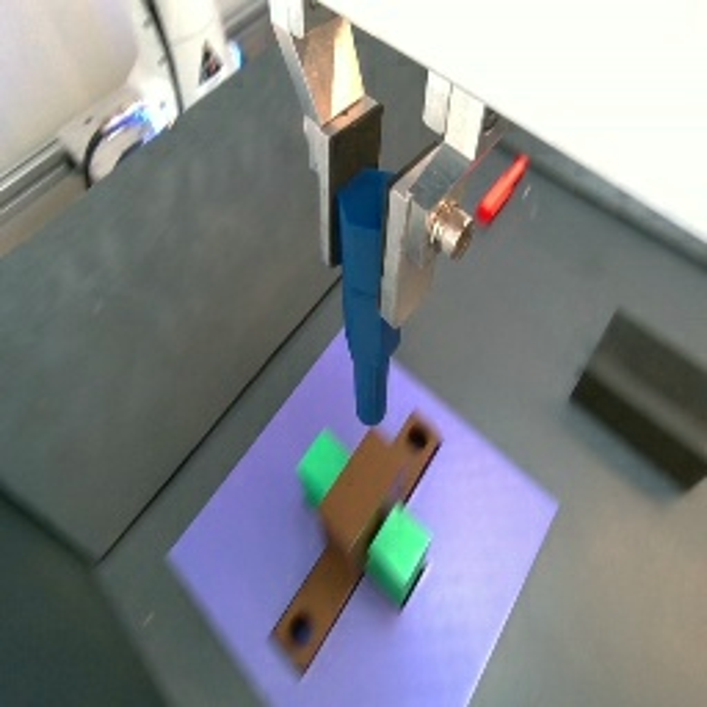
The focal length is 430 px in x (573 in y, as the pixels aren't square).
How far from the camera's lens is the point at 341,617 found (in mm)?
328

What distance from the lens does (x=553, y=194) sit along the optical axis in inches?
23.23

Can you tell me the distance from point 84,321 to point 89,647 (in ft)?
0.678

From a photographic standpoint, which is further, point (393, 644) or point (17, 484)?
point (17, 484)

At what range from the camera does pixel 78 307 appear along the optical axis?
0.390 meters

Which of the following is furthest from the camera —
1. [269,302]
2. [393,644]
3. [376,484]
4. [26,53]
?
[26,53]

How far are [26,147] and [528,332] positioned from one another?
33.42 inches

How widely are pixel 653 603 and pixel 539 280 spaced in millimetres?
280

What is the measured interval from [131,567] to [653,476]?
0.505 m

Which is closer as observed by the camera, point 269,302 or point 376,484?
point 376,484

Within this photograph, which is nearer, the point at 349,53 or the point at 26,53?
the point at 349,53

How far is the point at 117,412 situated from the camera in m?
0.409

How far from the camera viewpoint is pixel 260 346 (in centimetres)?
48.3

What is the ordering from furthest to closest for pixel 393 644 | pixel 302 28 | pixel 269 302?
pixel 269 302
pixel 393 644
pixel 302 28

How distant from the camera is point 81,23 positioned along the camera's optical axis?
74.2 centimetres

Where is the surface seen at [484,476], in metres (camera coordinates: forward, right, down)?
(0.369, 0.119, 0.077)

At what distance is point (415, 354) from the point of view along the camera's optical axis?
19.30 inches

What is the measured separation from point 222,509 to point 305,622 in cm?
10.0

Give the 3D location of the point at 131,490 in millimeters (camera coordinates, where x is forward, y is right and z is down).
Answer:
(417, -208, 97)

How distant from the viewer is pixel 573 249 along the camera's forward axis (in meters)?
0.546

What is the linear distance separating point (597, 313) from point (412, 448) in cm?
28.4

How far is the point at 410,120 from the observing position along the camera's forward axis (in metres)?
0.591

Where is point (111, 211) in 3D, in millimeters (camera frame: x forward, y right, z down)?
(402, -218, -102)
